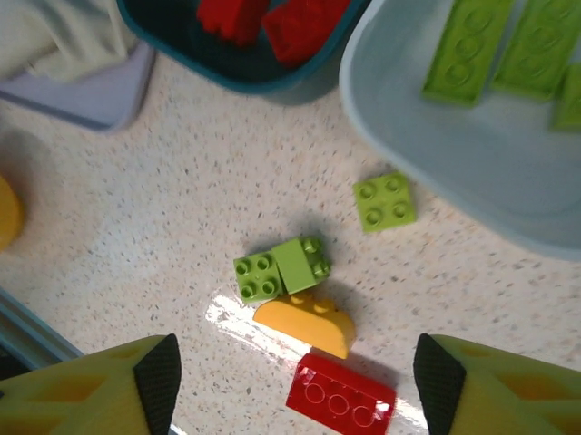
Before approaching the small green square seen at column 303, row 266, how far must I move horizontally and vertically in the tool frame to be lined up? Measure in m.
The sideways and vertical offset from the gripper's axis to the small green square seen at column 303, row 266 is 0.005m right and 0.049m down.
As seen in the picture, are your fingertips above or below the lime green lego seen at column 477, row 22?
The fingertips appear below the lime green lego seen at column 477, row 22 in the picture.
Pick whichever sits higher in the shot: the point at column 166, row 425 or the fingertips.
In the shot, the fingertips appear higher than the point at column 166, row 425.
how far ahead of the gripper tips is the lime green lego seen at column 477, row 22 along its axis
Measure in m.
The approach depth from the fingertips to the lime green lego seen at column 477, row 22 is about 0.165m.
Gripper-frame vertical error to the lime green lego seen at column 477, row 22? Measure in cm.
In the end effector's frame, the vertical correction needed to align with the lime green lego seen at column 477, row 22 is 8.6cm up.
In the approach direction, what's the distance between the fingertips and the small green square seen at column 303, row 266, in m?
The fingertips would draw even with the small green square seen at column 303, row 266 after a forward move of 0.115m.
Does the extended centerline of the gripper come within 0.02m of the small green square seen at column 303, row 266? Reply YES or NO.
NO
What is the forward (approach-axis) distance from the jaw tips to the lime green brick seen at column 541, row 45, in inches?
The fingertips would draw even with the lime green brick seen at column 541, row 45 after a forward move of 5.7in.
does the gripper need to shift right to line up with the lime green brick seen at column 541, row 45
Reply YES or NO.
YES
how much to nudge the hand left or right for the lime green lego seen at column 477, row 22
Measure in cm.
The sideways correction needed to align the end effector with the lime green lego seen at column 477, row 22 is 10.5cm right.
